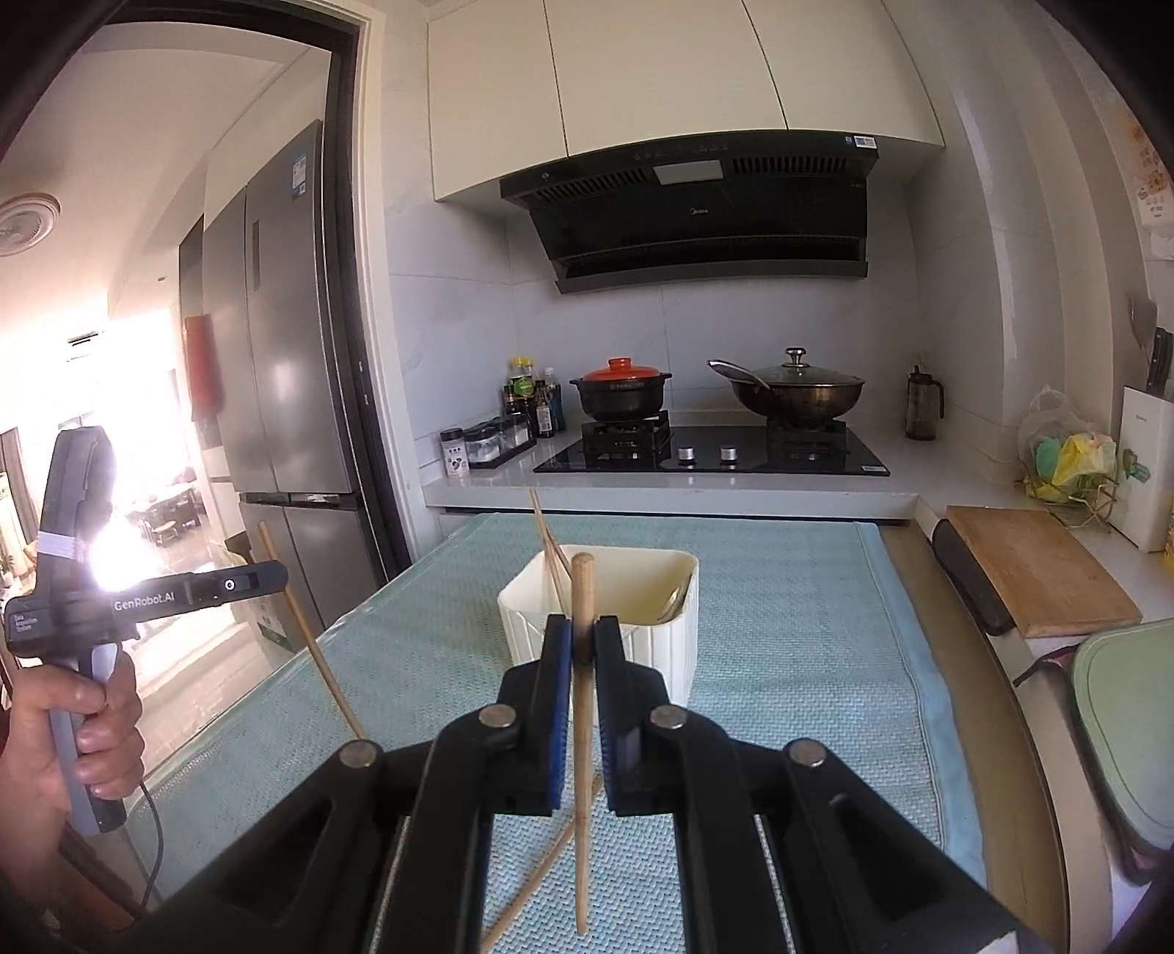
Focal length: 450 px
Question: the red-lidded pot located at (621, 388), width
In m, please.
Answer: 0.205 meters

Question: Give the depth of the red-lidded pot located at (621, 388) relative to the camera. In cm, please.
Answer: 99.7 centimeters

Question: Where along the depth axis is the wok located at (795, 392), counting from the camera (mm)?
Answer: 800 millimeters

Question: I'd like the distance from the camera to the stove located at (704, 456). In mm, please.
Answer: 933 millimeters

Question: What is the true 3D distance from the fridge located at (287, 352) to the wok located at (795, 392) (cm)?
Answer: 122.9 centimeters

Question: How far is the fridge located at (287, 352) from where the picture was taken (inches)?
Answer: 38.0 inches

